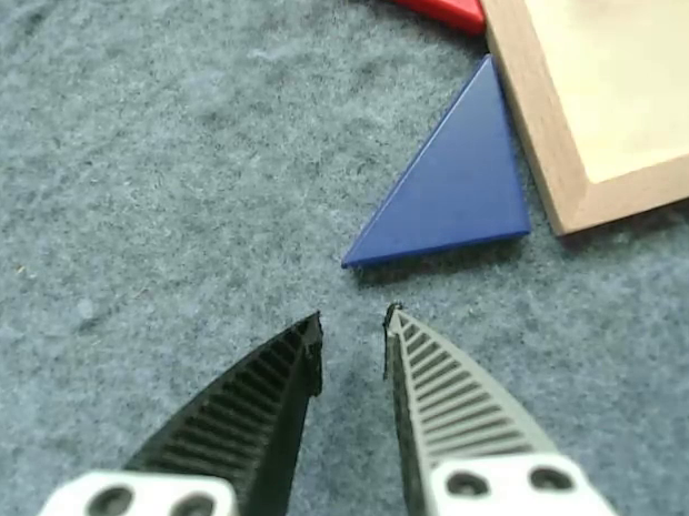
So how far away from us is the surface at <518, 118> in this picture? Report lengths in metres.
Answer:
0.127 metres
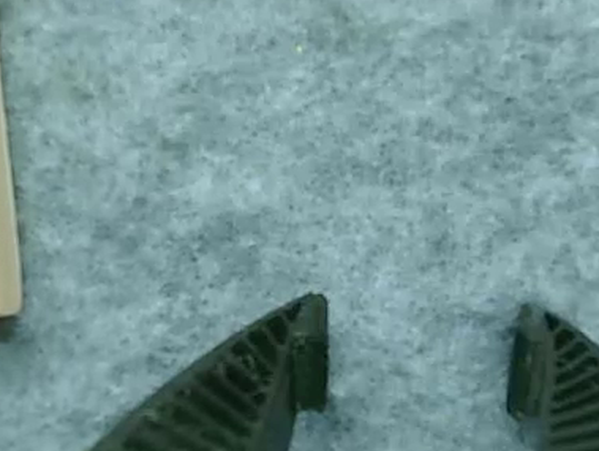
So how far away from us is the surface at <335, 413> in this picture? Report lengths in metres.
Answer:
0.124 metres
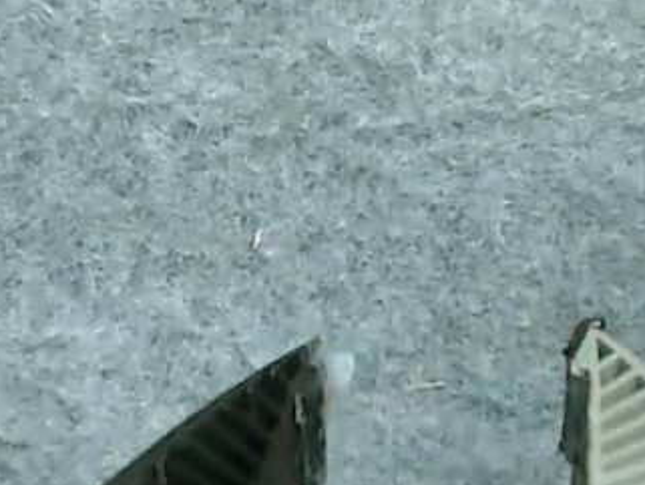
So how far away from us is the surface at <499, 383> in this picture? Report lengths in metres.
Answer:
0.150 metres
